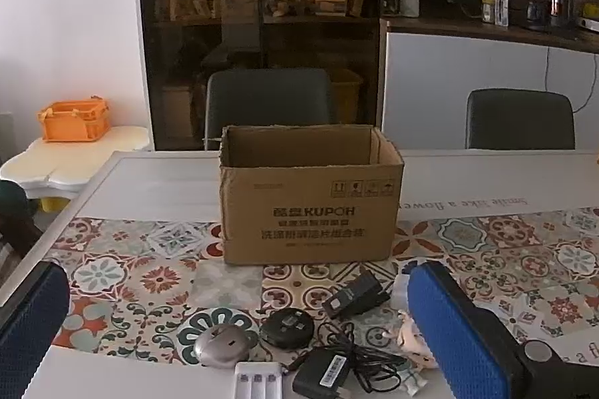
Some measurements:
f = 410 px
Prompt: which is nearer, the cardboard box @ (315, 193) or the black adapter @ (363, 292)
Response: black adapter

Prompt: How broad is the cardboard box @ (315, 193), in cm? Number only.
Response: 22.7

